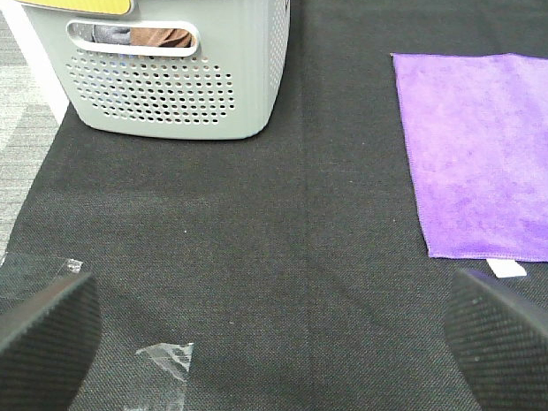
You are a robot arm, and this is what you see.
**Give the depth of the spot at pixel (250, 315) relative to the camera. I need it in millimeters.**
About 376 mm.

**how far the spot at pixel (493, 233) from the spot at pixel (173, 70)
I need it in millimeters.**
About 344 mm.

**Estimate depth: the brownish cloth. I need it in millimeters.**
About 516 mm.

